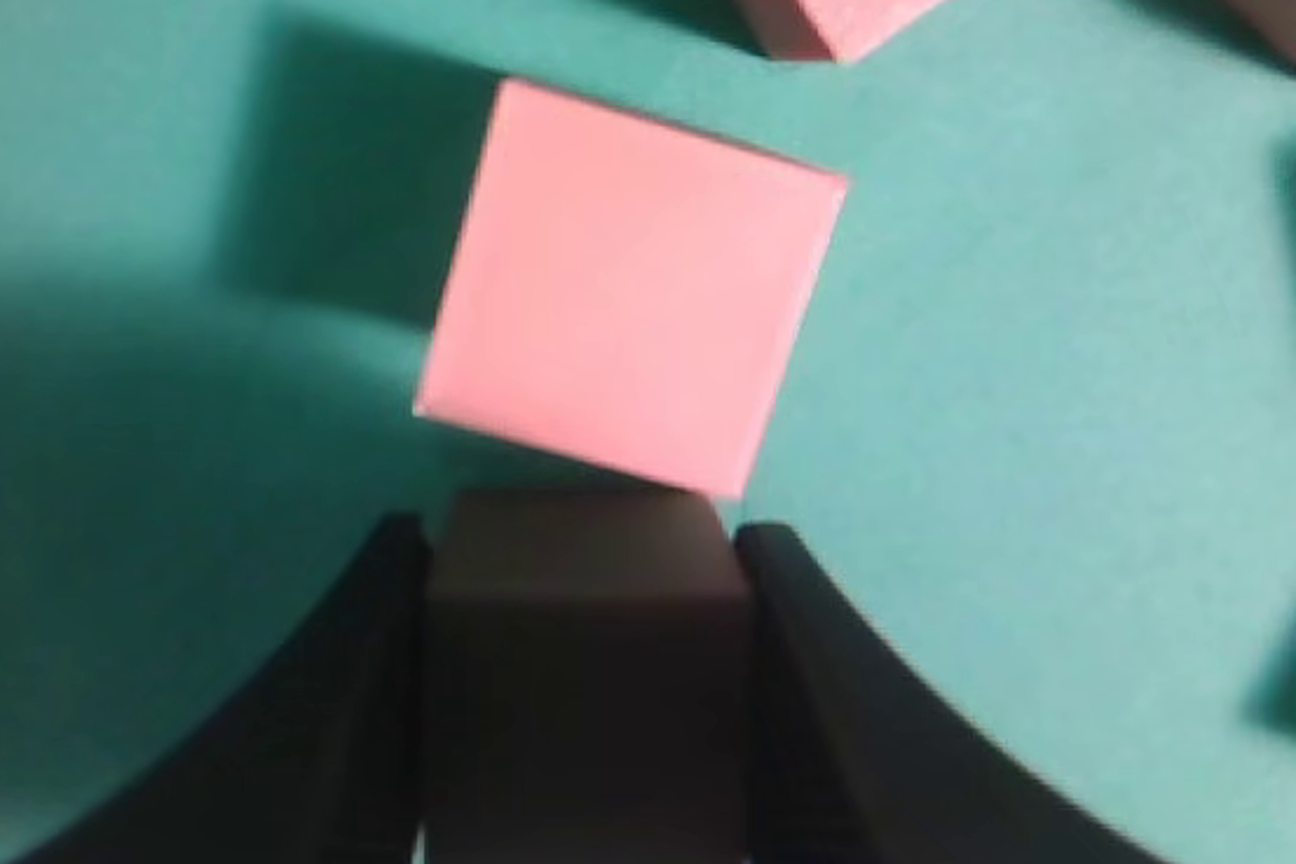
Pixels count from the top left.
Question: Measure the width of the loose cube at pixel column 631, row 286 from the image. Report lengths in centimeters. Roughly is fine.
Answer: 3

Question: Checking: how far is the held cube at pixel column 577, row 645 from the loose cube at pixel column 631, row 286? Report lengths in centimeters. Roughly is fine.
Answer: 3

